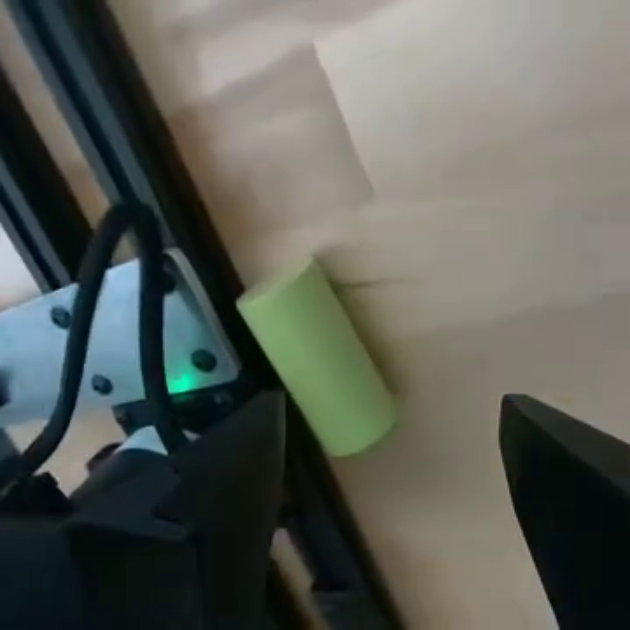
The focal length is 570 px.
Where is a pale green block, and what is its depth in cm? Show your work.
Location: (293, 312)
Edge pixels: (275, 280), (368, 446)
Apparent span = √((368 − 275)² + (446 − 280)²) = 190 px
True span ≈ 6.2 cm
Distance from the camera = focal length × true span / apparent span = 570 × 6.2 / 190 = 18.6 cm
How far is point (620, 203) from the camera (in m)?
0.146
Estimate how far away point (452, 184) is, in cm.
16.0
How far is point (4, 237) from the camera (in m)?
0.242
